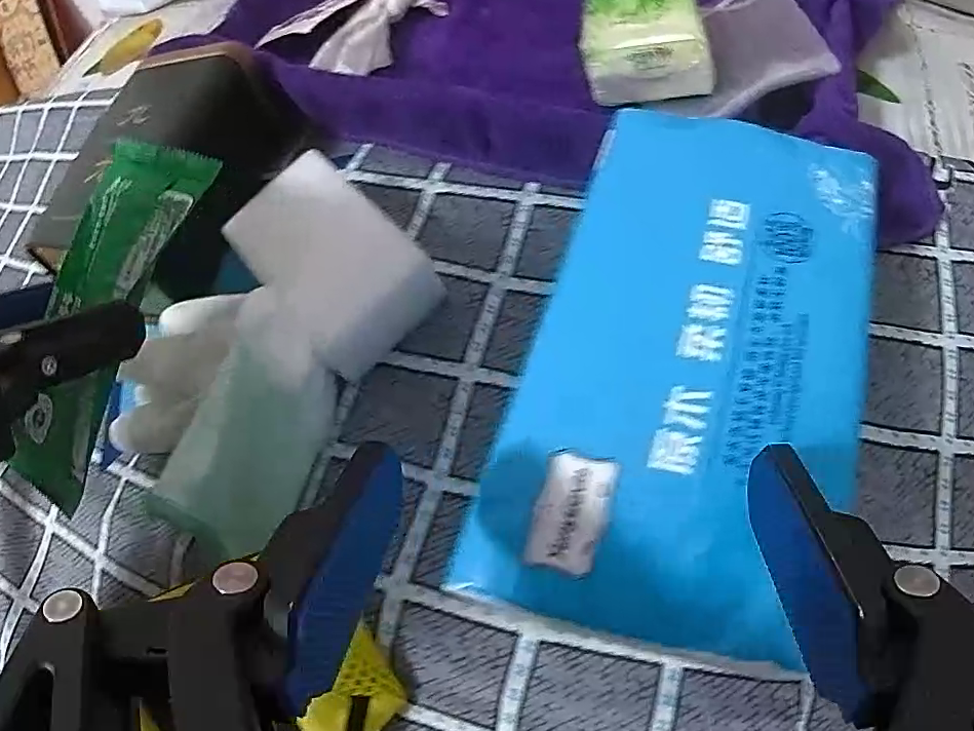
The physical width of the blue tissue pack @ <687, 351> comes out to 8.5 centimetres.
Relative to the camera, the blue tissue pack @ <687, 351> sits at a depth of 15.0 centimetres.
